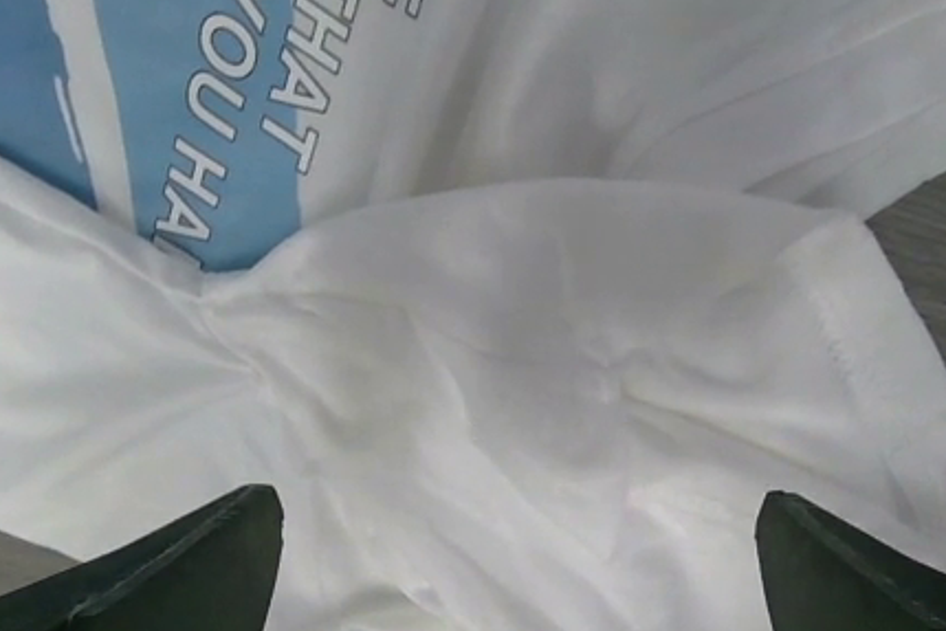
Distance of the white cloth at (522, 405) from the lens?
A) 32.1cm
B) 18.9cm
C) 11.1cm

B) 18.9cm

